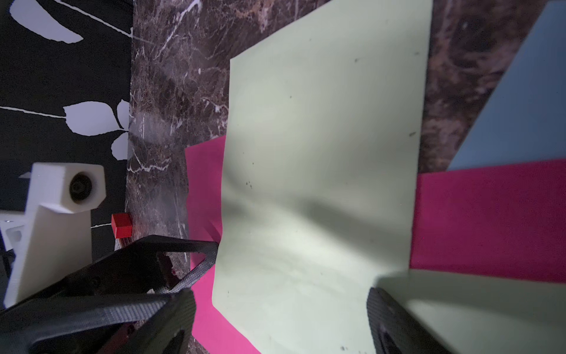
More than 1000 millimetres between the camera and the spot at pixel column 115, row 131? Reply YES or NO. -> NO
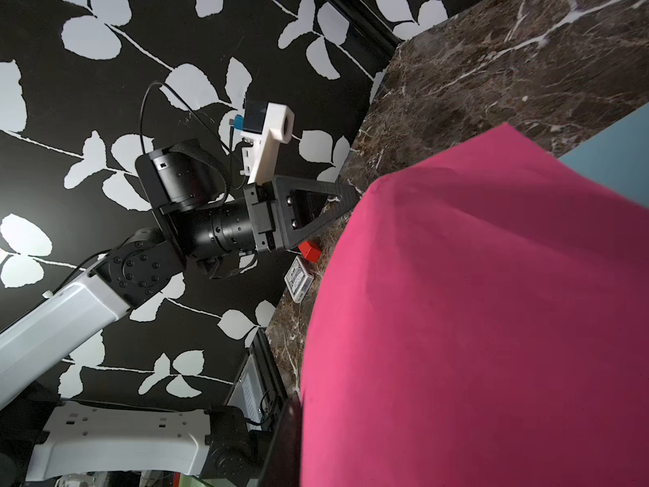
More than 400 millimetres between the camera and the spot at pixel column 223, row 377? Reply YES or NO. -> YES
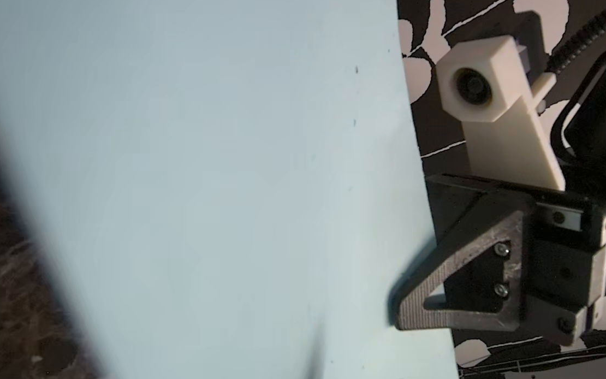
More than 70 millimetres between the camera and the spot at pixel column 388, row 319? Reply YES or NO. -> YES
